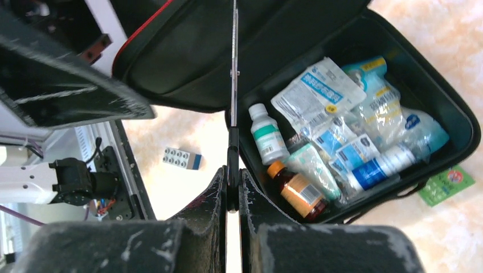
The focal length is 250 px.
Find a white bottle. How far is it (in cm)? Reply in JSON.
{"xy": [269, 140], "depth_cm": 38.6}
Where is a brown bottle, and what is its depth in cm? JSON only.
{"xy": [306, 198], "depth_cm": 34.3}
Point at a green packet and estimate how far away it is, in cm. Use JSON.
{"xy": [453, 180], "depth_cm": 30.7}
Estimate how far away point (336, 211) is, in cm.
33.2
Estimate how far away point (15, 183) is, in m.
0.411
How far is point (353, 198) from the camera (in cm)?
33.0
